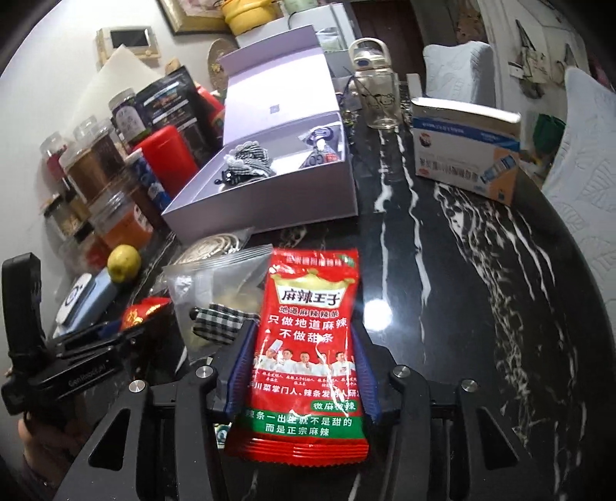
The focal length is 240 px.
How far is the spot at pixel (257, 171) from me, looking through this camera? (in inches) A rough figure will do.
The picture puts the spot at pixel (257, 171) at a depth of 11 inches.
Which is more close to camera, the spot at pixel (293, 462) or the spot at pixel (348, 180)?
When the spot at pixel (293, 462) and the spot at pixel (348, 180) are compared by distance to the camera, the closer is the spot at pixel (293, 462).
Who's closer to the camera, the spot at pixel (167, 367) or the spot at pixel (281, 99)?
Of the spot at pixel (167, 367) and the spot at pixel (281, 99), the camera is closer to the spot at pixel (167, 367).
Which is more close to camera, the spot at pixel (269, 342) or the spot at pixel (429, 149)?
Of the spot at pixel (269, 342) and the spot at pixel (429, 149), the camera is closer to the spot at pixel (269, 342).
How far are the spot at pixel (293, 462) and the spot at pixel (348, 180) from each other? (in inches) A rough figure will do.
The actual distance between the spot at pixel (293, 462) and the spot at pixel (348, 180) is close to 8 inches.
